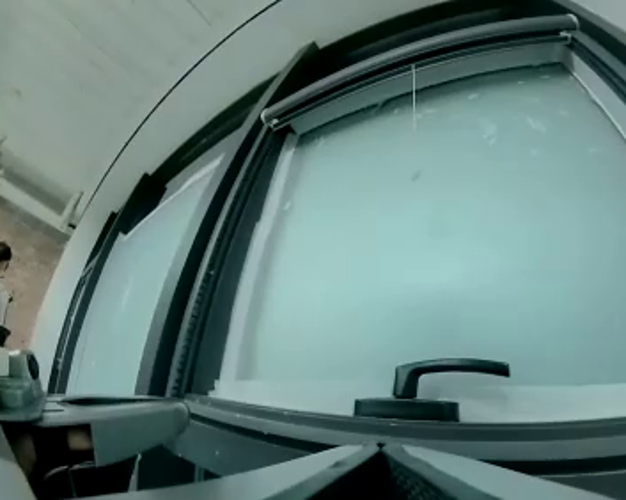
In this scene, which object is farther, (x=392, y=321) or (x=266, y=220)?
(x=266, y=220)

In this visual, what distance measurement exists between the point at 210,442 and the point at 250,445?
9.2 centimetres

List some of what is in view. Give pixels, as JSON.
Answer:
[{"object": "dark roller bar", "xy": [421, 48]}]

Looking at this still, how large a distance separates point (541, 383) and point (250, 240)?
603mm

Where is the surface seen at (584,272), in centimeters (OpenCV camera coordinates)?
(30.9, 0.8, 21.3)

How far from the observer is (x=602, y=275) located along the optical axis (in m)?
0.197

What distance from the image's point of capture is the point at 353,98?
2.200ft

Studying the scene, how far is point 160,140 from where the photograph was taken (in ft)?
6.083

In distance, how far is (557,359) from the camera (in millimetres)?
188

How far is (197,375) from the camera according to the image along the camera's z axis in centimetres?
45.8

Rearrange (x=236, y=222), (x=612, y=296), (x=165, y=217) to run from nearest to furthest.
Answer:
(x=612, y=296) → (x=236, y=222) → (x=165, y=217)

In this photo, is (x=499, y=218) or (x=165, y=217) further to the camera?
(x=165, y=217)

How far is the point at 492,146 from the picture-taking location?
1.295 ft

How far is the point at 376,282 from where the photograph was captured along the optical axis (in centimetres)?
38.4

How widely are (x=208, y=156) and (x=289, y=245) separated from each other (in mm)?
1387

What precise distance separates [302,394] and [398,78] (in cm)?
69.6

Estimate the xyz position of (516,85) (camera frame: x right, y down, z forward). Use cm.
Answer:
(39.9, -38.0, 44.6)

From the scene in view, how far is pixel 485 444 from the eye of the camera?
5.73 inches
